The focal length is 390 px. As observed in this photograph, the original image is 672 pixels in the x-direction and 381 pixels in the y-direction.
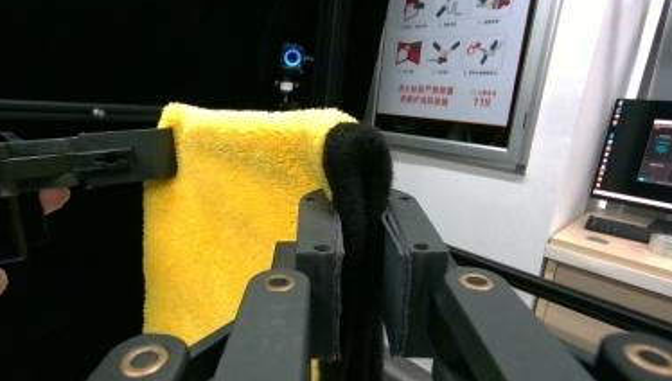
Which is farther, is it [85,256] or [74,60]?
[85,256]

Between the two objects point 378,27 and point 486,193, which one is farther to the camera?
point 378,27

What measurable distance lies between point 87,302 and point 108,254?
0.17m

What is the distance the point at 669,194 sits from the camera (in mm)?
1316

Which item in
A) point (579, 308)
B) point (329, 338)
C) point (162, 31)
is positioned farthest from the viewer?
point (162, 31)

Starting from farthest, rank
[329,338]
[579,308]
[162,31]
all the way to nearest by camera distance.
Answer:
1. [162,31]
2. [579,308]
3. [329,338]

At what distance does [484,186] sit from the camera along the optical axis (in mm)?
1296

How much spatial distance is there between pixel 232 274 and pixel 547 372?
0.14 m

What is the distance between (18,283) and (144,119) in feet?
2.09

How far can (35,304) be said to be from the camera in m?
1.14

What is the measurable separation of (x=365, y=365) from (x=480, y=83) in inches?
51.29

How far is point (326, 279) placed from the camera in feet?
0.25

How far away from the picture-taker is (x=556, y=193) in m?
1.15

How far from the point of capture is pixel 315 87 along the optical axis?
1.35 meters

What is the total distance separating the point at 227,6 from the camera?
1145 mm

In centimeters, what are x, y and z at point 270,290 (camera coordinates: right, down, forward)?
(-1.1, 1.7, 6.6)

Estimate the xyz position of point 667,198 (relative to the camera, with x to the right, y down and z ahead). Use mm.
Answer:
(1092, 28, 1321)

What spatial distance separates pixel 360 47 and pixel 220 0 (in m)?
0.53

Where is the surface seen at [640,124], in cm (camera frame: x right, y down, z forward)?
(102.4, -22.0, 134.9)

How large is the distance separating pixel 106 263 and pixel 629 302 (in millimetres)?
1561

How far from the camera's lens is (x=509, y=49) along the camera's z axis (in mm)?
1186

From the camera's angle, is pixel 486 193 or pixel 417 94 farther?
pixel 417 94

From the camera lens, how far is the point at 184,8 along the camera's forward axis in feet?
3.47
